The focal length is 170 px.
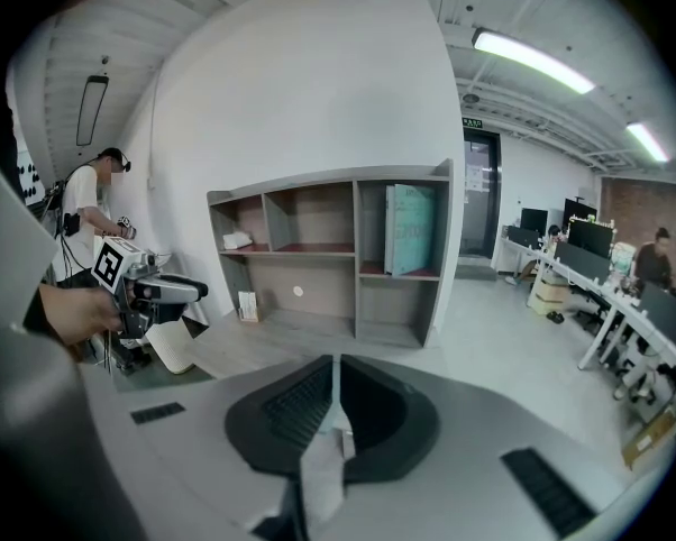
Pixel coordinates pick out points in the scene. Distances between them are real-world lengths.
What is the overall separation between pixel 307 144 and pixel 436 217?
50.9 centimetres

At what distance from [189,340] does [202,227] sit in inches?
32.32

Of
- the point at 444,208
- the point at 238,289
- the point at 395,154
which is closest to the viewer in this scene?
the point at 444,208

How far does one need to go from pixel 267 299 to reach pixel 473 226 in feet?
11.239

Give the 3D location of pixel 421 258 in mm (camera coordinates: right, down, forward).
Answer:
(272, -39, 517)

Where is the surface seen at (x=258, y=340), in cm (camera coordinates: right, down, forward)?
(-32.5, 28.8, 62.8)

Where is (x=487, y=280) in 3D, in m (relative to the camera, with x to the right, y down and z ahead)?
(2.821, 0.175, 2.578)

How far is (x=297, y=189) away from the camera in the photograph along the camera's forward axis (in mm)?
529

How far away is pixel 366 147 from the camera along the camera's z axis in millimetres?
481

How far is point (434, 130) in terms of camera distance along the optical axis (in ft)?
1.329

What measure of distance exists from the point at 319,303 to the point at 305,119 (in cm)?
75.6

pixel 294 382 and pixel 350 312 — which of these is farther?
pixel 350 312

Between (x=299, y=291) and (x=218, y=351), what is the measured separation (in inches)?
17.16

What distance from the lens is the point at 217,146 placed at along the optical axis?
1.989 feet

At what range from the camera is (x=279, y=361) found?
1.743ft

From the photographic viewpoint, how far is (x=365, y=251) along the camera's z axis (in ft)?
2.050

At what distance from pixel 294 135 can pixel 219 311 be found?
1.200 metres

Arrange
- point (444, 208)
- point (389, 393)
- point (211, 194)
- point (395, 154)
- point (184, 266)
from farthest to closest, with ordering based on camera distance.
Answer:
point (184, 266)
point (211, 194)
point (395, 154)
point (444, 208)
point (389, 393)

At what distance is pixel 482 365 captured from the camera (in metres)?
1.118

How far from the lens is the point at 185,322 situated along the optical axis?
131.4 centimetres

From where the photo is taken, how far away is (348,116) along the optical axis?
0.452 metres

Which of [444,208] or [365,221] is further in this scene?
[365,221]
